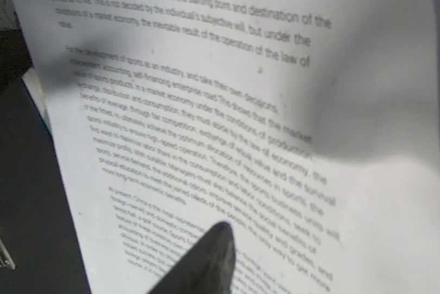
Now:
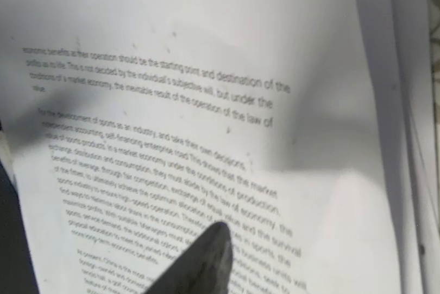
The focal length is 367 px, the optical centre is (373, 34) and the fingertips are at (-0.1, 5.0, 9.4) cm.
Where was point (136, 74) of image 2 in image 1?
[163, 9]
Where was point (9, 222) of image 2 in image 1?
[43, 152]
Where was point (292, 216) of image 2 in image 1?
[326, 163]
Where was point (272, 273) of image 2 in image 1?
[303, 220]
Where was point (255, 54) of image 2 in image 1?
out of view
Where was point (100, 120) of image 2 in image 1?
[128, 58]
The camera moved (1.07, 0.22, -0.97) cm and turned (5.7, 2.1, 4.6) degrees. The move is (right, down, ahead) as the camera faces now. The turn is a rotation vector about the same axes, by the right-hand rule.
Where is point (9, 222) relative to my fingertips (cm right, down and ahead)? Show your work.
Same point in image 1: (43, 152)
Lens distortion: small, but non-square pixels can throw off triangulation
Depth ≈ 21.5 cm
Right of the camera ≈ -21.4 cm
Down from the camera ≈ 10.4 cm
From the fingertips = (right, down, depth) - fingertips = (-21.4, 10.4, 21.5) - (-0.1, 5.0, 9.4) = (-21.3, 5.4, 12.1) cm
Between the fingers? no
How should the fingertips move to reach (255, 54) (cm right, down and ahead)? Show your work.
Same point in image 1: out of view, so can't triangulate
Depth ≈ 11.3 cm
Right of the camera = (x - centre x) * depth / focal length = (255 - 373) * 11.3 / 367 = -3.6 cm
Down from the camera = (y - centre y) * depth / focal length = (54 - 34) * 11.3 / 367 = 0.6 cm
From the fingertips = (right, down, depth) - fingertips = (-3.6, 0.6, 11.3) - (-0.1, 5.0, 9.4) = (-3.5, -4.4, 1.9) cm
Between the fingers? no
